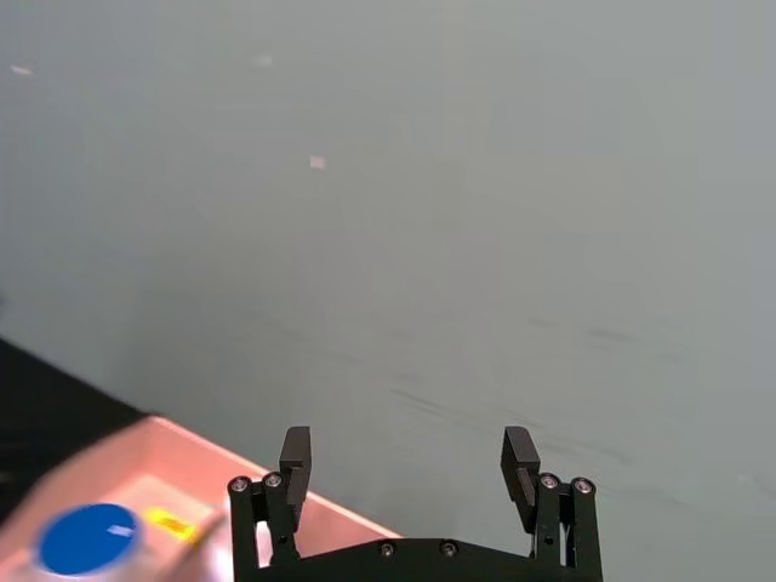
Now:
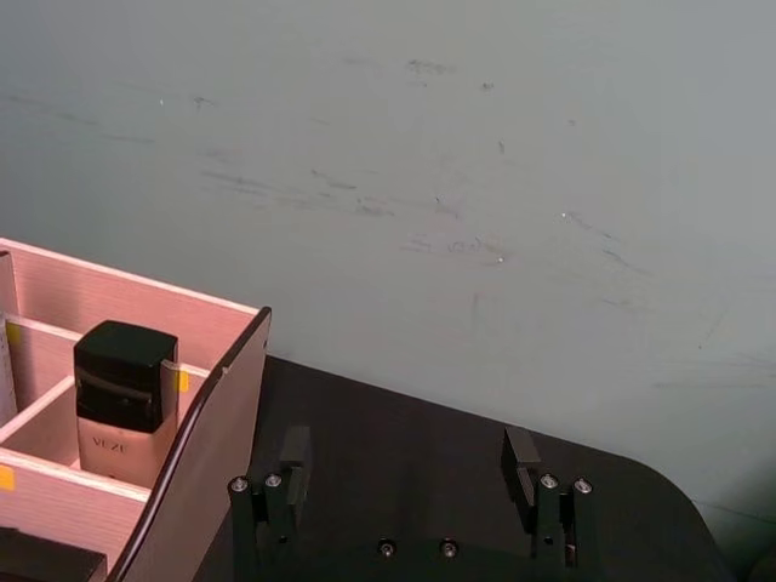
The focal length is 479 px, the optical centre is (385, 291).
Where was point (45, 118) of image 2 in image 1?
[272, 331]
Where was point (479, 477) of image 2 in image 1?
out of view
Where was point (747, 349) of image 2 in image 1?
out of view
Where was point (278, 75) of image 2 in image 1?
[473, 325]
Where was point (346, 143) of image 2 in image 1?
[527, 386]
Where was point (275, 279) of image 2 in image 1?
[443, 490]
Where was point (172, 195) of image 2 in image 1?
[362, 405]
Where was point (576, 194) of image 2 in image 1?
[762, 463]
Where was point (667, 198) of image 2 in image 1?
out of view
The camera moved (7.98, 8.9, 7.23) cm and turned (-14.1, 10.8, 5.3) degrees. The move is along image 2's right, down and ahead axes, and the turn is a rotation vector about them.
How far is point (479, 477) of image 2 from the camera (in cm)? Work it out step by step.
Same point in image 1: out of view, so can't triangulate
Depth ~ 39.1 cm
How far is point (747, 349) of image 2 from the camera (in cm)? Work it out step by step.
Same point in image 1: out of view, so can't triangulate
Depth ~ 41.7 cm
